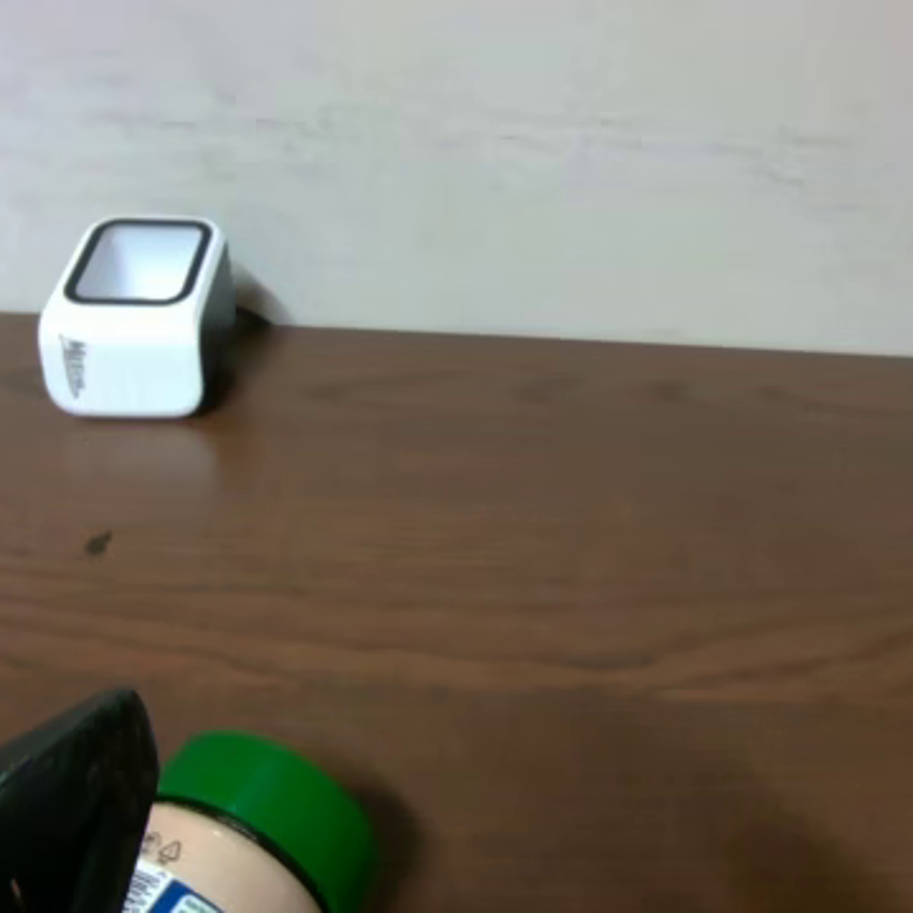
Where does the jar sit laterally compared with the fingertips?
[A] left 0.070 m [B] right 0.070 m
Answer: A
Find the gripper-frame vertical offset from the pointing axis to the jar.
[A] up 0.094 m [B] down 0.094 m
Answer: B
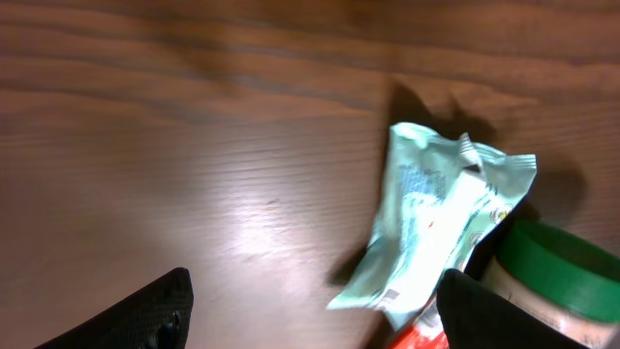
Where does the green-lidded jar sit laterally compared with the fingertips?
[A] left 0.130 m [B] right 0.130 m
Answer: B
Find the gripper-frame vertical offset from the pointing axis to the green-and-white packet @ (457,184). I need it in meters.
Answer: Up 0.001 m
